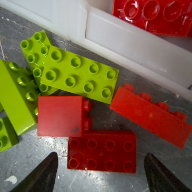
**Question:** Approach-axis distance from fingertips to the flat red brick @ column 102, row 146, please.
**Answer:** about 0.006m

